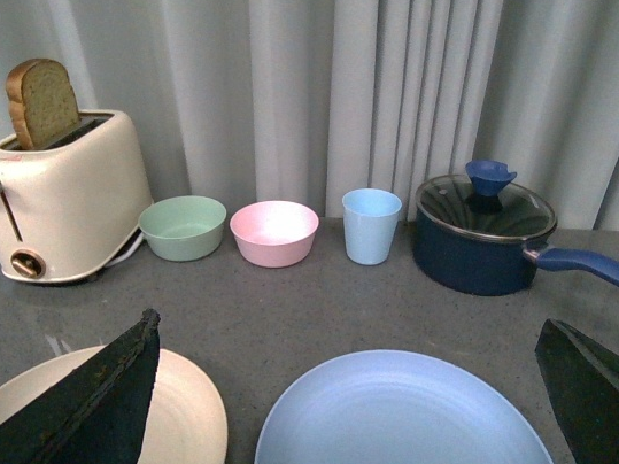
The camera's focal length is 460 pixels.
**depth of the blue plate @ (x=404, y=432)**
0.385 metres.

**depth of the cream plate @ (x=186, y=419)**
0.382 metres.

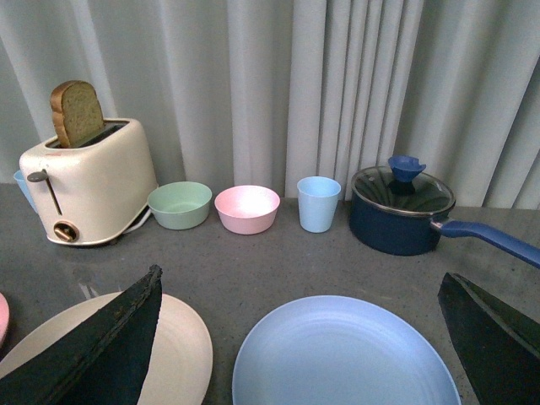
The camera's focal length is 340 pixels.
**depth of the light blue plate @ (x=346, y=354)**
0.384 metres.

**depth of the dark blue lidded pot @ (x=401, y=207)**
0.515 metres.

